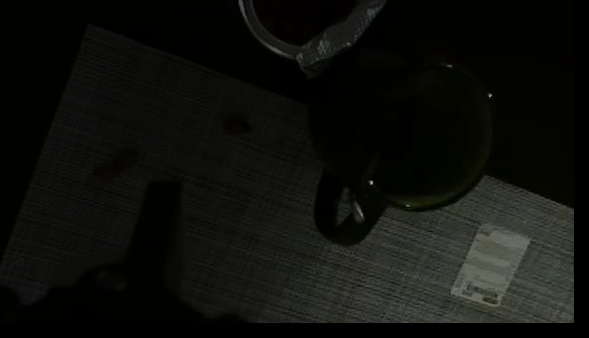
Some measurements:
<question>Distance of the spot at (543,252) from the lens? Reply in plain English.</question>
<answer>Roughly 0.597 metres.</answer>
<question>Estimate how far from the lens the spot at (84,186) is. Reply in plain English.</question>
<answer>The depth is 0.503 metres.</answer>
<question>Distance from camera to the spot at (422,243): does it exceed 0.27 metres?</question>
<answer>Yes.</answer>
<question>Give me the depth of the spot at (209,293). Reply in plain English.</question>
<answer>Roughly 0.545 metres from the viewpoint.</answer>
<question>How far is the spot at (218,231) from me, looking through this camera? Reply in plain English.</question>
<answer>The depth is 0.533 metres.</answer>
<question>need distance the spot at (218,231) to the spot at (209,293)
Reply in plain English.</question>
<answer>About 0.048 metres.</answer>
